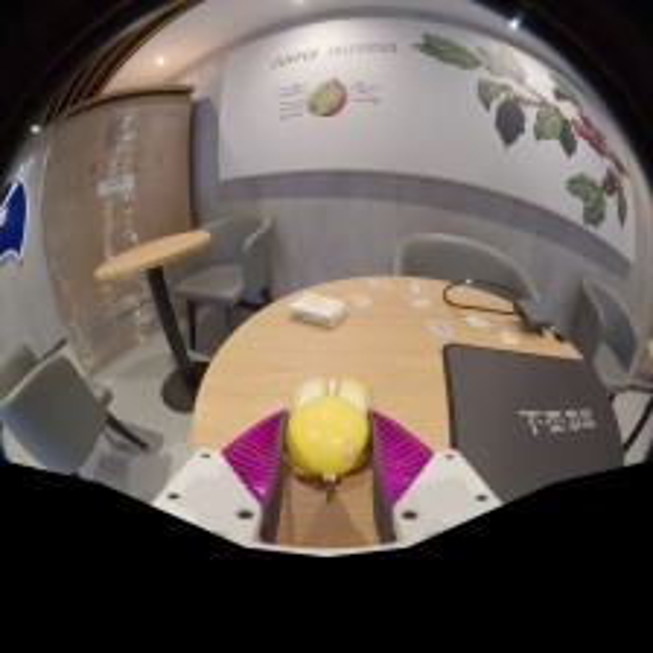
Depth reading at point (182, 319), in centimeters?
196.0 centimetres

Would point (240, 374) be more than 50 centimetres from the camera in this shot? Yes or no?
no

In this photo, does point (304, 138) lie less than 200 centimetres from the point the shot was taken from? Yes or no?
yes

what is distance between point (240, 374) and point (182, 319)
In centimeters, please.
206.9 centimetres

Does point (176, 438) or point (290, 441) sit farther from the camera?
point (176, 438)

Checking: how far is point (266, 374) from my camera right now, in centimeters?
25.4 centimetres

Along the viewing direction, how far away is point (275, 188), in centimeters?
140.4 centimetres

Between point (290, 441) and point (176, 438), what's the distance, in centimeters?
119.7 centimetres

